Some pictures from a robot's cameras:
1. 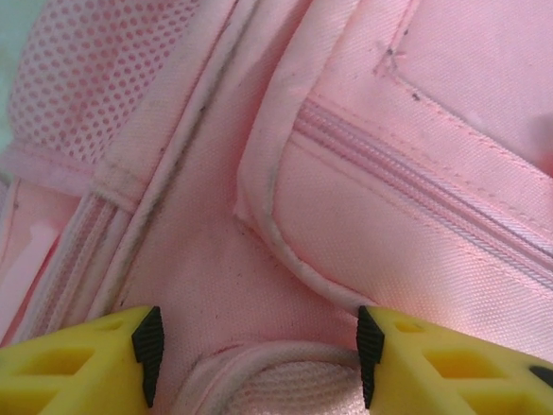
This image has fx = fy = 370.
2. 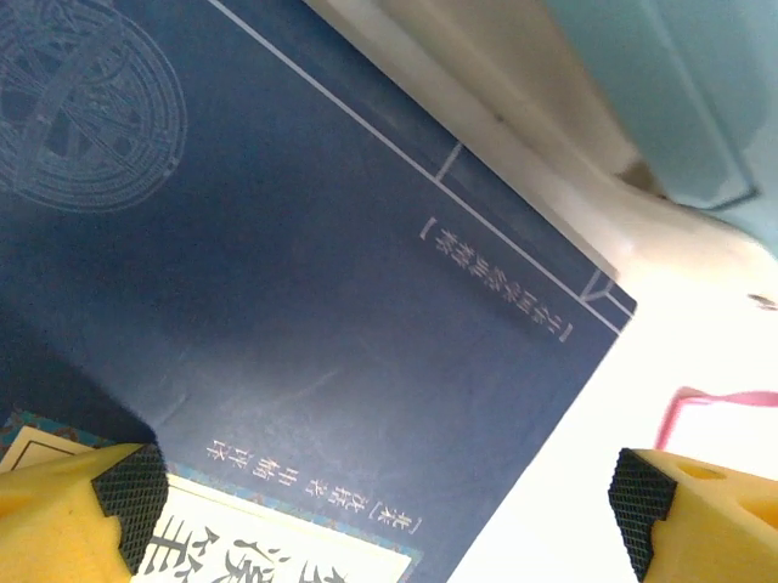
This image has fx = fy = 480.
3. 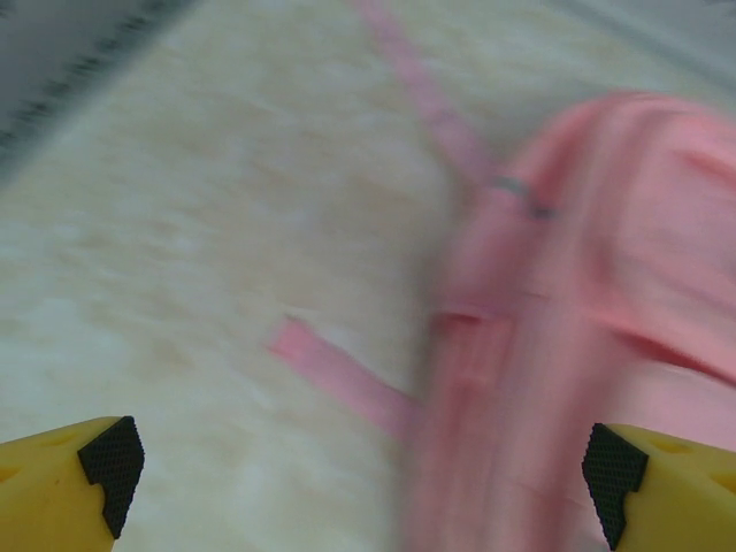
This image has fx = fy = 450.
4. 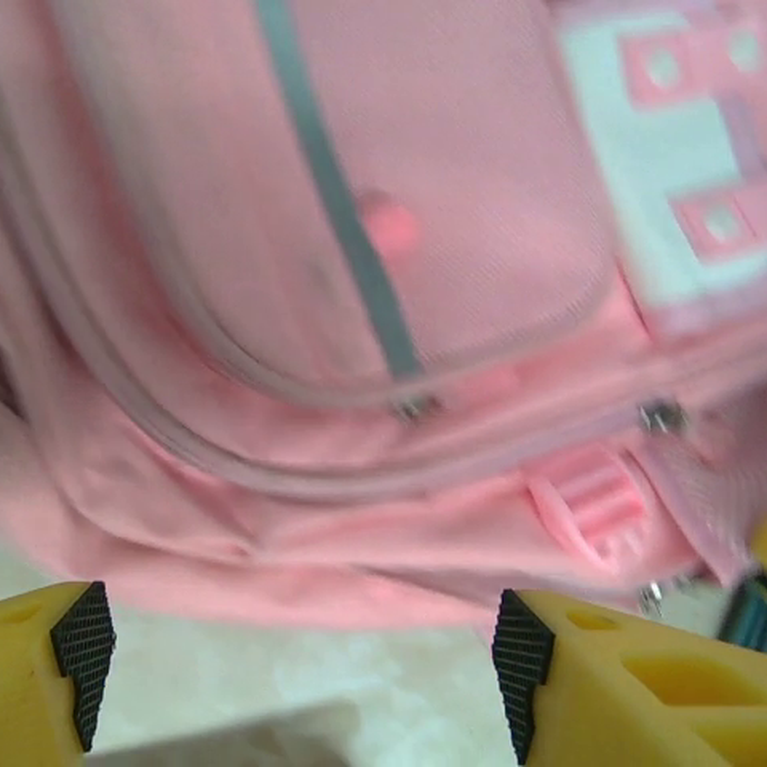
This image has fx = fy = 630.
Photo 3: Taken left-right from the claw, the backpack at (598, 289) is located 124 millimeters to the right.
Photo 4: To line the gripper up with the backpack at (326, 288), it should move 5 millimeters to the right and 27 millimeters up.
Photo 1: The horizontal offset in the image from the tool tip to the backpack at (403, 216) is 38 millimeters to the right.
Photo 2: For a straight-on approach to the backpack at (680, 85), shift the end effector 41 millimeters to the right and 69 millimeters up.
